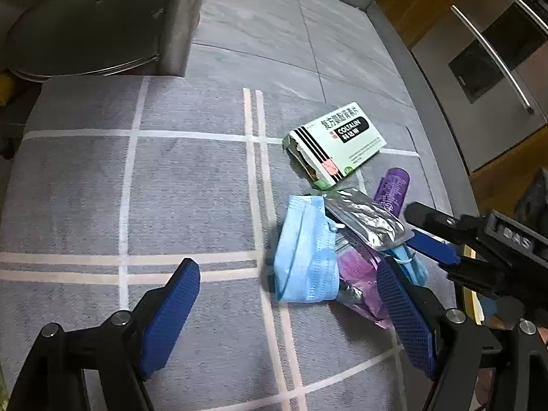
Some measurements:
[request] Okay, and how long is the light blue face mask at [305, 257]?
[reply] My estimate is 3.4 inches.
